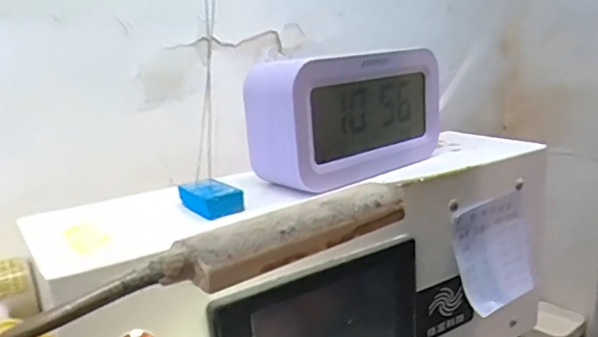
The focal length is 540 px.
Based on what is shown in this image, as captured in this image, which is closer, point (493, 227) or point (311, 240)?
point (311, 240)

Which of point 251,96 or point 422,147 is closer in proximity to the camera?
point 251,96

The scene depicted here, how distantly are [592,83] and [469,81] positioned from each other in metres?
0.151

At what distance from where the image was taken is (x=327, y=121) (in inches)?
12.65

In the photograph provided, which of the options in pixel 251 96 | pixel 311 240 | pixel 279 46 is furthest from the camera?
pixel 279 46

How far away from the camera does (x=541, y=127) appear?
0.766 metres

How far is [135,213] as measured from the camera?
307 millimetres

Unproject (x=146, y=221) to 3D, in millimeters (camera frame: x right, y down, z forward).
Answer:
(-82, 29, 297)

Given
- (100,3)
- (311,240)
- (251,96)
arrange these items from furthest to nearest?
(100,3), (251,96), (311,240)

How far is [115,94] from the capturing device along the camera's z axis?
0.513 m

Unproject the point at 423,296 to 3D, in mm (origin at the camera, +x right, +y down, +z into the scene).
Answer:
(82, 84, 352)

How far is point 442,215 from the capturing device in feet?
1.168

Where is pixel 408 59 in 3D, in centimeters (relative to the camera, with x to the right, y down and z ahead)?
(7.3, -7.3, 36.3)

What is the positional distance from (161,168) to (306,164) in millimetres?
262

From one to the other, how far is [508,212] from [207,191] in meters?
0.222

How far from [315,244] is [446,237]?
0.195 meters

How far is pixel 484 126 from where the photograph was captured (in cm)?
80.7

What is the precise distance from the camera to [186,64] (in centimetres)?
54.1

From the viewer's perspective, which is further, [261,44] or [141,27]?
[261,44]

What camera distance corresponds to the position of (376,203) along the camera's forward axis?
208 millimetres

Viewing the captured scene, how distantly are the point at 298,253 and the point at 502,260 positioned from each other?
0.253 metres

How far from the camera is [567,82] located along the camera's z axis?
67.3 centimetres

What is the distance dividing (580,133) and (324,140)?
517 millimetres
